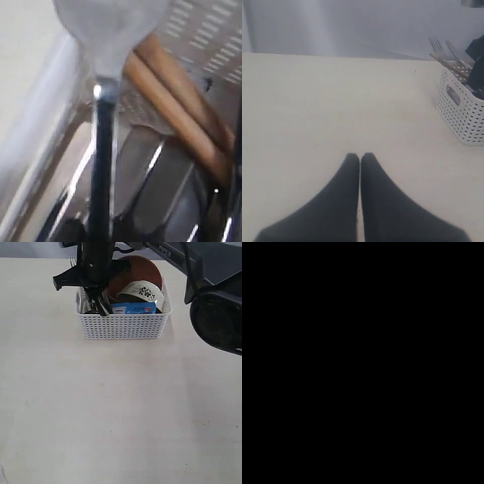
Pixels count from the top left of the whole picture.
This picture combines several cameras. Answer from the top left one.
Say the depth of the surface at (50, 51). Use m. It's about 0.194 m away.
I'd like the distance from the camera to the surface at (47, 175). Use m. It's roughly 0.144 m from the lens.
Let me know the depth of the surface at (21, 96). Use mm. 194 mm, roughly.
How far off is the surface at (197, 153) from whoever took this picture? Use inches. Close to 4.9 in.
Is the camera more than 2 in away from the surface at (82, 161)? yep
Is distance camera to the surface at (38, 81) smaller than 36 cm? yep
